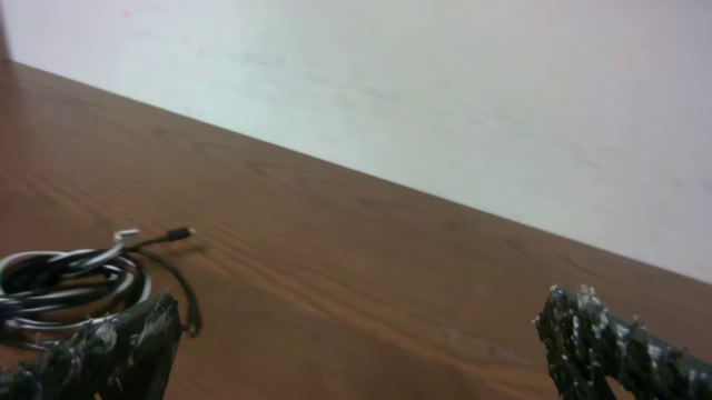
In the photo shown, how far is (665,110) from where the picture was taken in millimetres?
478

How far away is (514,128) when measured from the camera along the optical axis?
0.547 m

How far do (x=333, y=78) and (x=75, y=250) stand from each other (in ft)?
1.421

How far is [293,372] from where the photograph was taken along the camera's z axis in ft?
0.913

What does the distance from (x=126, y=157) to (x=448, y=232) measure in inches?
19.13

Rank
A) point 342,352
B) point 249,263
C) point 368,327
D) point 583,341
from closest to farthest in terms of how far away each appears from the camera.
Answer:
point 583,341, point 342,352, point 368,327, point 249,263

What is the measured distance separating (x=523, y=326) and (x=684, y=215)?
1.170 ft

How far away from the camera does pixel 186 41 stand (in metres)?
0.668

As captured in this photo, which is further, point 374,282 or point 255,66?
point 255,66

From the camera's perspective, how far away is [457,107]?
0.561 metres

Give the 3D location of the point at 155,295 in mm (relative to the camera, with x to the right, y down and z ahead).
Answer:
(-177, 87, 321)

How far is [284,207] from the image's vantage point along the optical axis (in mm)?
493

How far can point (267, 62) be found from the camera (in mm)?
634

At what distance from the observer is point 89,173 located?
18.77 inches

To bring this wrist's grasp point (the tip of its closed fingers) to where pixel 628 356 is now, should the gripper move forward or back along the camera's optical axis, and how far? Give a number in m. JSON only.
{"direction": "back", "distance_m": 0.030}

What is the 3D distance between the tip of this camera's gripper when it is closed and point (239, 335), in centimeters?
24.0

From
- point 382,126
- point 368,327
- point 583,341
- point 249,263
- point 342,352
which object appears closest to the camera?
point 583,341

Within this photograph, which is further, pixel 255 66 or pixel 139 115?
pixel 139 115

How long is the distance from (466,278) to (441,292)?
0.049 metres

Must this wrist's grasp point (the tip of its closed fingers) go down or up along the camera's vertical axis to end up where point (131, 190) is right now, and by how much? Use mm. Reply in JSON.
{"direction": "up", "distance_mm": 45}

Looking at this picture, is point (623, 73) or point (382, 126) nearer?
point (623, 73)

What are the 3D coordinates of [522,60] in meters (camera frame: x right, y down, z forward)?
(0.240, -0.195, 0.508)

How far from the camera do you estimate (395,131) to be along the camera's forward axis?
23.94 inches

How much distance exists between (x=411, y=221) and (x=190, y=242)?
0.951ft

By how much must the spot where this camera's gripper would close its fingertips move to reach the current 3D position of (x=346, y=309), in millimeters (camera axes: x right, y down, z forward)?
(-6, 72, 253)

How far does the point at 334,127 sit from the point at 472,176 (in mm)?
251

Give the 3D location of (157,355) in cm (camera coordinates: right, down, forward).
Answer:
(-4.8, 3.9, 8.8)
